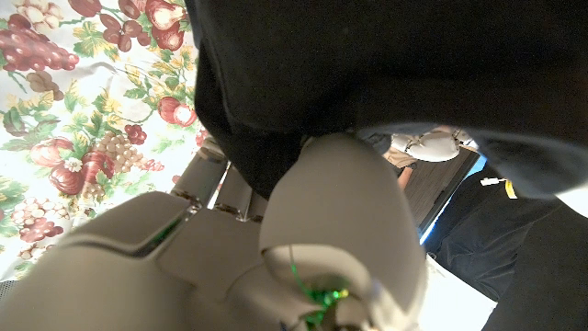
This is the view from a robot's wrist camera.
Does the camera see point (92, 213) at a greater distance than point (447, 253)? True or false?
False.
How far apart are point (69, 180) and point (85, 69) in real space, point to point?
230 mm.
In this image, which is closer: point (85, 69) or point (418, 199)?
Point (85, 69).
Which is the more faraway one, point (425, 142) or point (69, 180)?
Point (69, 180).
Length of the straight line joining point (425, 142) and point (447, 253)?
931 mm.
What depth would a depth sensor at the camera report for point (163, 19)?
428 mm.
